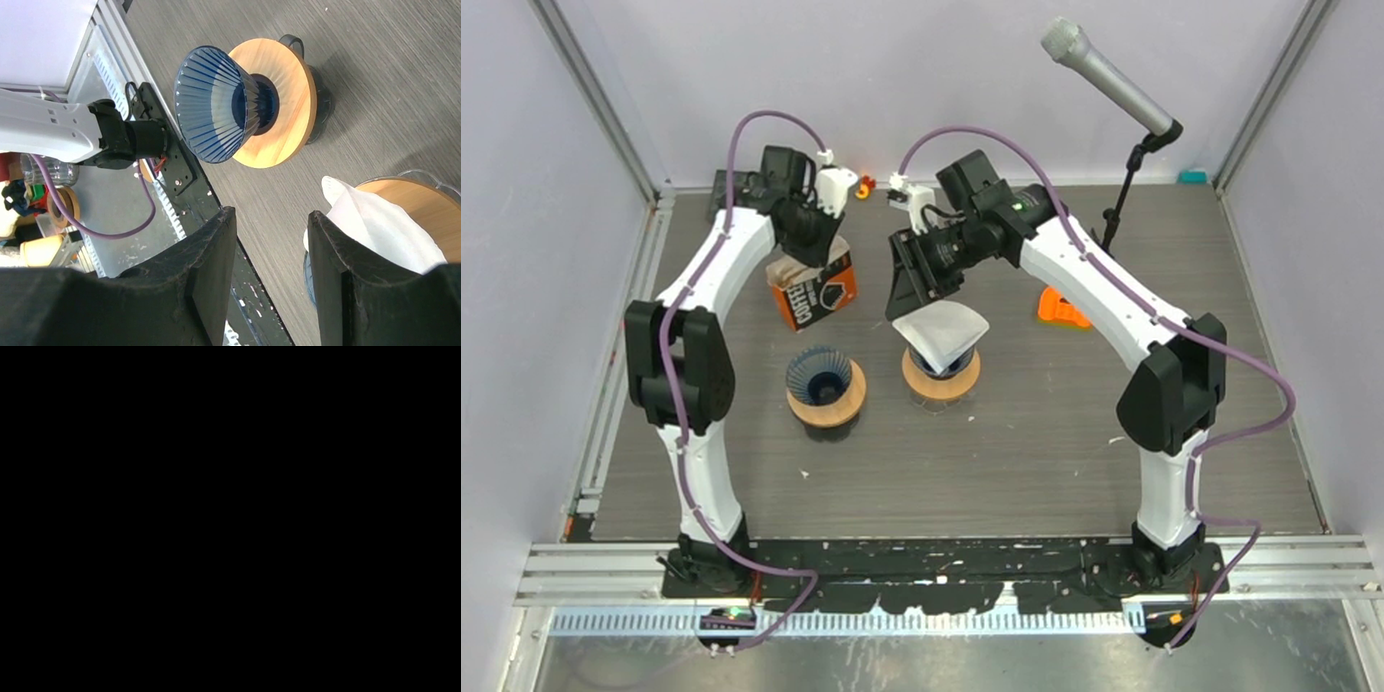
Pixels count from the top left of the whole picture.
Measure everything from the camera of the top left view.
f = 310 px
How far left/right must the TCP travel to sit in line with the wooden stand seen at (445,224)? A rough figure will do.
12 centimetres right
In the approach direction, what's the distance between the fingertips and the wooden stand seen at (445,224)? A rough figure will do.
3 centimetres
